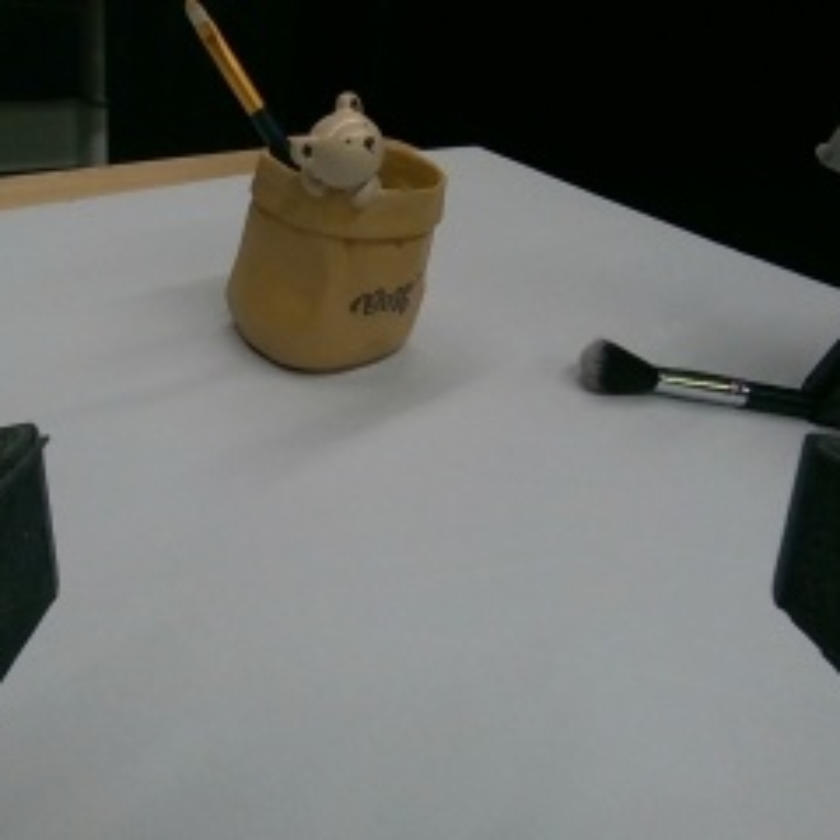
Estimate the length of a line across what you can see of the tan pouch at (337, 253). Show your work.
Physical span ≈ 7.5 cm
Endpoints: (242, 233), (424, 271)
Span in pixels = √((424 - 242)² + (271 - 233)²) = 186 px
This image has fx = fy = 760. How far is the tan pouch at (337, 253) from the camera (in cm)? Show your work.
Distance from the camera = focal length × physical span / span in pixels = 760 × 7.5 / 186 = 30.6 cm
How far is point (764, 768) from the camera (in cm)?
19.6
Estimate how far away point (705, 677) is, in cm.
21.8
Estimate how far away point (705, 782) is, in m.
0.190
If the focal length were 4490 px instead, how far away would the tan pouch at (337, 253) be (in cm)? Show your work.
Distance from the camera = focal length × physical span / span in pixels = 4490 × 7.5 / 186 = 181.0 cm
